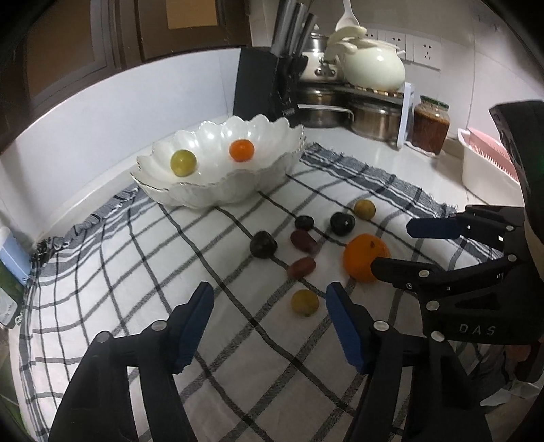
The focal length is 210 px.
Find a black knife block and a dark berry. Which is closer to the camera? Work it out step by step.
Black knife block: pixel (267, 79), depth ≈ 32.8 cm
Dark berry: pixel (263, 246), depth ≈ 20.6 cm
Compare the depths: 20.6 < 32.8
Answer: dark berry
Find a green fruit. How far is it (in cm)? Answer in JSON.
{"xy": [184, 160], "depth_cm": 32.4}
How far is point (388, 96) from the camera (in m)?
0.334
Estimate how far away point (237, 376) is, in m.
0.132
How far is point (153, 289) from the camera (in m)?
0.195
